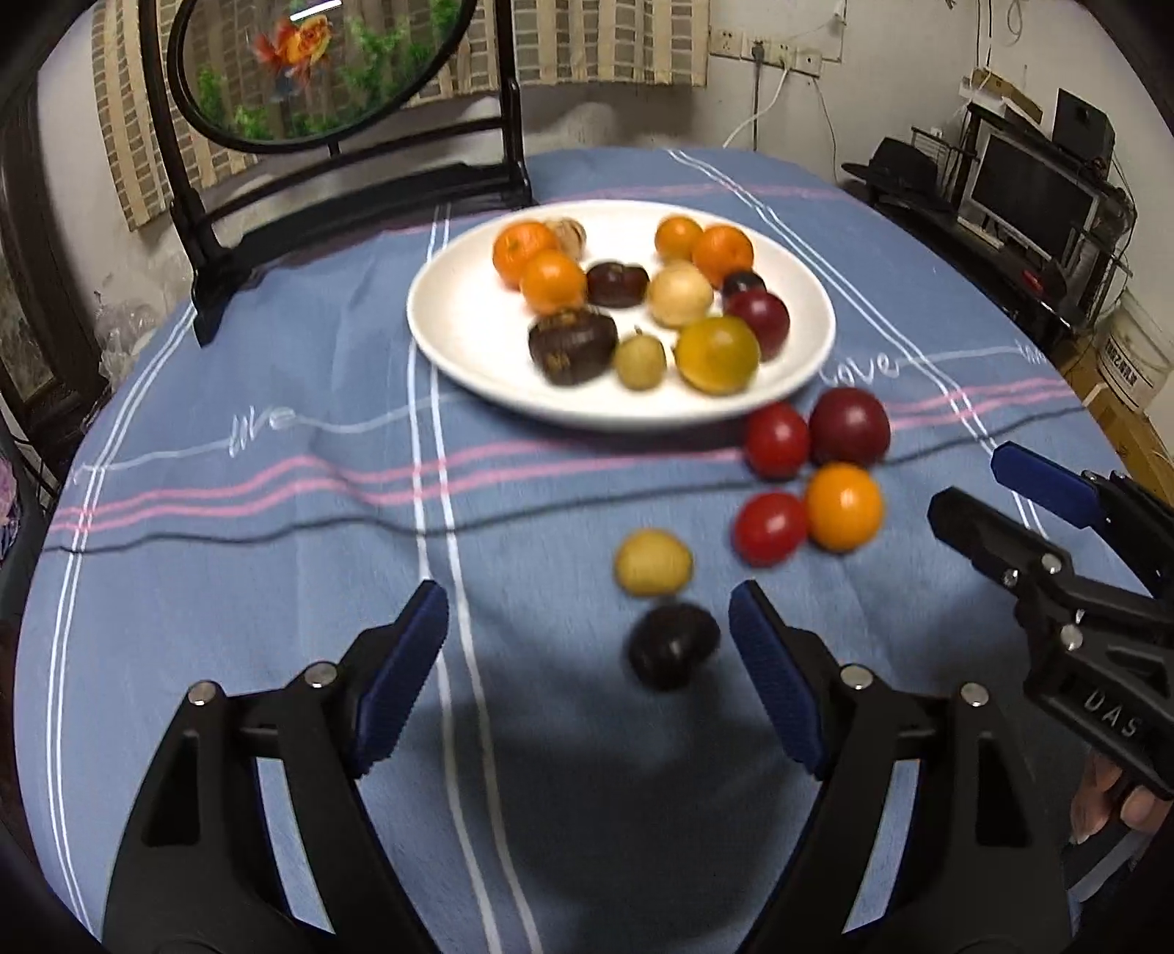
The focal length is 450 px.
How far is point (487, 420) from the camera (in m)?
0.211
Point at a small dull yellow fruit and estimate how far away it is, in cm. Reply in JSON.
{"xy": [651, 562], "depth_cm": 15.2}
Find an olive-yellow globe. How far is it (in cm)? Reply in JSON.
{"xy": [716, 354], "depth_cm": 19.6}
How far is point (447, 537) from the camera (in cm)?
18.0
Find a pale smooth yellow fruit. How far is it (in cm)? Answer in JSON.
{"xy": [679, 294], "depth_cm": 23.2}
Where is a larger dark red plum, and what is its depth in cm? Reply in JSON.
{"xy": [848, 426], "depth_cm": 17.3}
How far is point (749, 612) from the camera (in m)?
0.101
